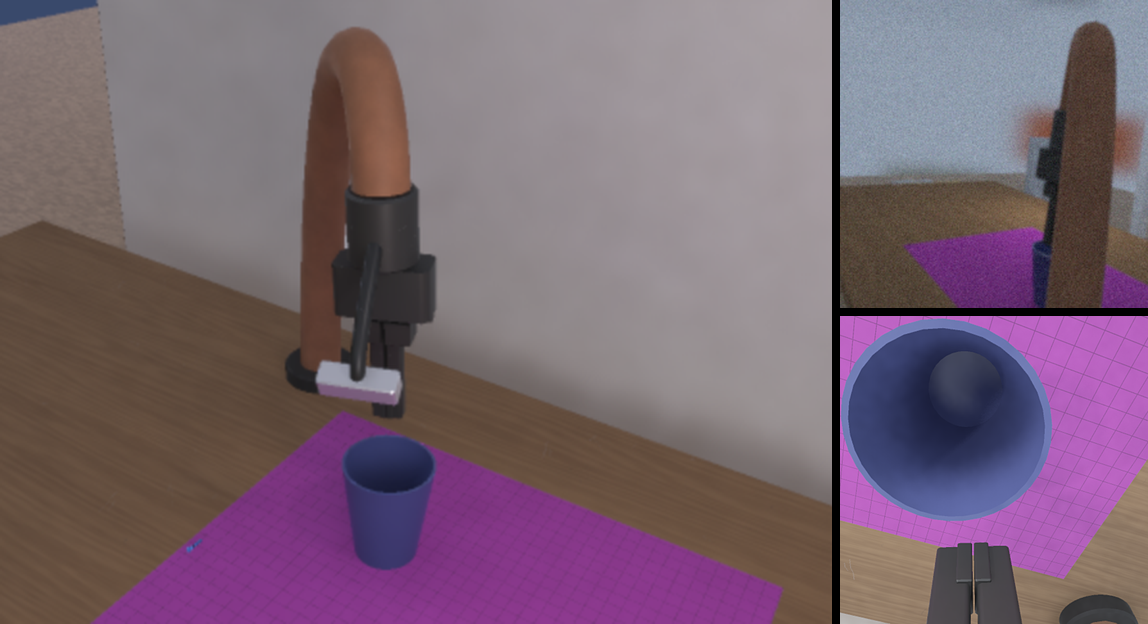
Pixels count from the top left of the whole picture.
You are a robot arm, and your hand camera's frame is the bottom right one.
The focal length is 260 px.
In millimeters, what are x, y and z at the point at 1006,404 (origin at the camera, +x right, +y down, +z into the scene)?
(9, -47, 188)

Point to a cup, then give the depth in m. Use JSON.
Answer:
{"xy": [946, 419], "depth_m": 0.213}

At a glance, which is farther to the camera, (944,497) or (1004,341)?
(944,497)

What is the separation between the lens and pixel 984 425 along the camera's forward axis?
0.687 ft

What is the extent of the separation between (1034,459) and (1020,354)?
4.7cm

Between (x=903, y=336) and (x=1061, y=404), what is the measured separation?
0.15m

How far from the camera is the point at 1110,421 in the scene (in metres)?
0.22

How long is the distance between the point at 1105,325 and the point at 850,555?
32.8 centimetres

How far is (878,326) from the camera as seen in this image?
18.4cm

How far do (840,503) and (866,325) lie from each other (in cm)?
16.7

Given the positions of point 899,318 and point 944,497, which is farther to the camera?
point 899,318

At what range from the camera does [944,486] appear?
151 mm

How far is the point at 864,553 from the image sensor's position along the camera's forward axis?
0.943 feet

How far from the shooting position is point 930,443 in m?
0.18

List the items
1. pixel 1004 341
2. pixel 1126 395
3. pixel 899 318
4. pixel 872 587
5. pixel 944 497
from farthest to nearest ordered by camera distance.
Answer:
pixel 872 587
pixel 1126 395
pixel 899 318
pixel 944 497
pixel 1004 341

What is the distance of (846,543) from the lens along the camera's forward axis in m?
0.28

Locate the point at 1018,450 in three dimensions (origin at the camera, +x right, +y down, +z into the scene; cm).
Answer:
(1.3, -1.1, 14.5)

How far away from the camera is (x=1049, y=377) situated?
0.667 ft
